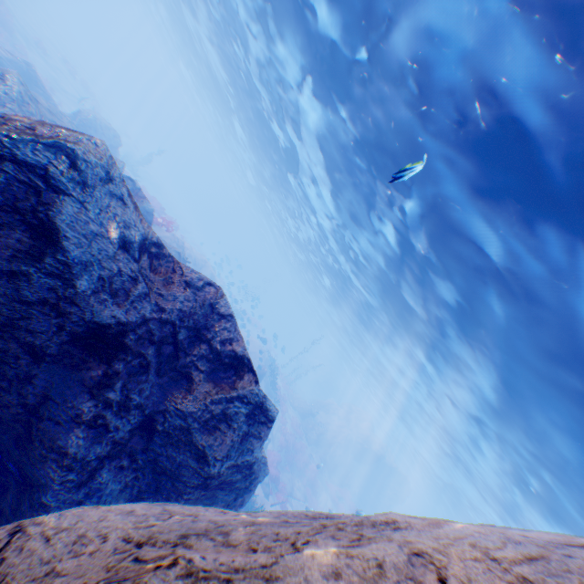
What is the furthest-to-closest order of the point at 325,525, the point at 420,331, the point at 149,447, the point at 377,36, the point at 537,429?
the point at 420,331
the point at 537,429
the point at 377,36
the point at 149,447
the point at 325,525

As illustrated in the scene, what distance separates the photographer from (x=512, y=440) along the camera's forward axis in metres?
13.9

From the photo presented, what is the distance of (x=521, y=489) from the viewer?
15.9m

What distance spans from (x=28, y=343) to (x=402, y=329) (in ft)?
62.9

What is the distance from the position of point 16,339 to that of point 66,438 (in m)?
1.19

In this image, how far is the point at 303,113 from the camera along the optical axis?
1542 centimetres

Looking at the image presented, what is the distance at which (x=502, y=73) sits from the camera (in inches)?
236

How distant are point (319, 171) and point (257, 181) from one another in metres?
23.3

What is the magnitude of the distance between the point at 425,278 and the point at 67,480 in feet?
43.8

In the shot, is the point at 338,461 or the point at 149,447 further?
the point at 338,461

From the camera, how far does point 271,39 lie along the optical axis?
1424cm

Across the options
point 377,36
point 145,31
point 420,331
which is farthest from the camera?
point 145,31

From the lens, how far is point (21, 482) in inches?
134

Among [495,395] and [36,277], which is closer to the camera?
[36,277]

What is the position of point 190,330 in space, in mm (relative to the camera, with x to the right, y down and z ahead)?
(-1541, 587, 4422)

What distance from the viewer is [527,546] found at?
57.1 inches

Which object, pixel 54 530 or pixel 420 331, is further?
pixel 420 331

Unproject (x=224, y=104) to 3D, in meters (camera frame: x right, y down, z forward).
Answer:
(-7.30, -20.41, 31.78)

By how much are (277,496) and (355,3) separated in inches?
956

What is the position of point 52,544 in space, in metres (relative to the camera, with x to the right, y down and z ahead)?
(-1.56, 1.64, 1.90)

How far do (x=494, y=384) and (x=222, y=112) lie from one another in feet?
127

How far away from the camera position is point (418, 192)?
10.4 m

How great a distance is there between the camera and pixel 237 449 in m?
4.46
